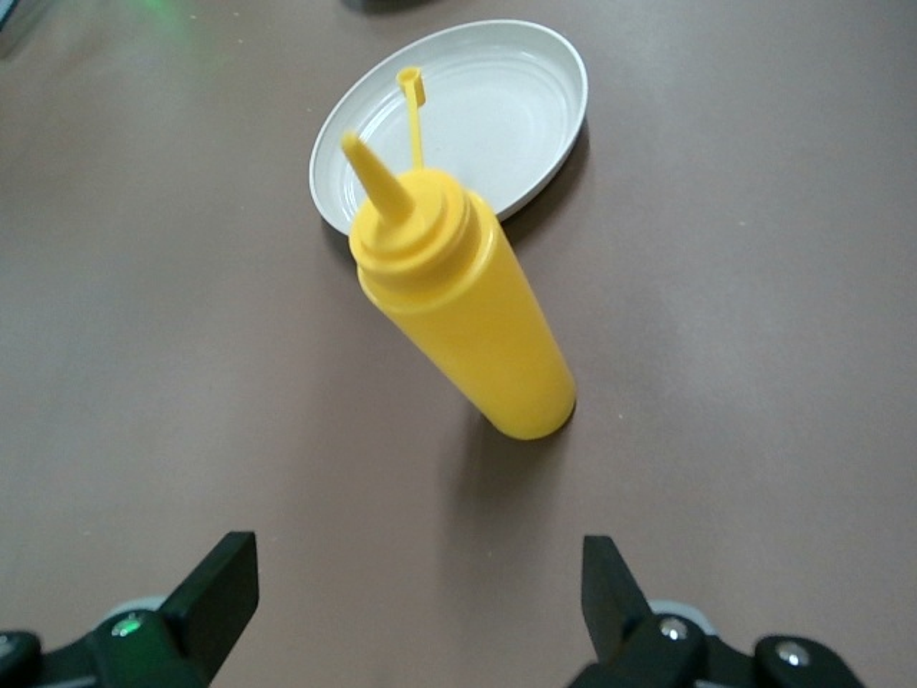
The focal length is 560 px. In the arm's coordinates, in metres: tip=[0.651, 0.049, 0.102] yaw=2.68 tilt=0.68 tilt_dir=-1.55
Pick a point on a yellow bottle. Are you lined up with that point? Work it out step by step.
Yellow bottle: at (459, 308)
Going straight down, the gripper lands at: (517, 575)
Gap right in the picture ≈ 0.019 m (as if seen from straight overhead; perspective puts the point's pixel left of the landing spot)
Gap up in the picture ≈ 0.065 m
Picture right, in the arm's axes = (cos(yaw), sin(yaw)) = (cos(2.68), sin(2.68)) = (-0.895, 0.445)
Picture up, in the arm's axes = (-sin(yaw), cos(yaw)) = (-0.445, -0.895)
Move = gap right * picture right + gap up * picture up = 0.019 * (-0.895, 0.445) + 0.065 * (-0.445, -0.895) = (-0.046, -0.050) m
Goal = tip + move = (0.651, 0.049) + (-0.046, -0.050) = (0.605, -0.001) m
Distance to move = sqrt((-0.046)^2 + (-0.050)^2) = 0.068 m
Lined up (within 0.02 m)? 0.068 >= 0.02, so no
